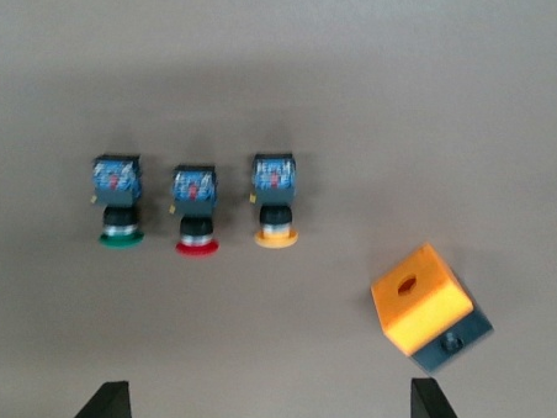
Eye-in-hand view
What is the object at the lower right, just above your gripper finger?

An orange block with a hole on a dark base

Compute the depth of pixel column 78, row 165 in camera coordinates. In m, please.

0.434 m

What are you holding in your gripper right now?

I'm not holding anything.

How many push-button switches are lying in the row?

There are three push-button switches in the row.

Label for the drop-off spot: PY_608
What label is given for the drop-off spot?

PY_608

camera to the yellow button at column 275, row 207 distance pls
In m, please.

0.419 m

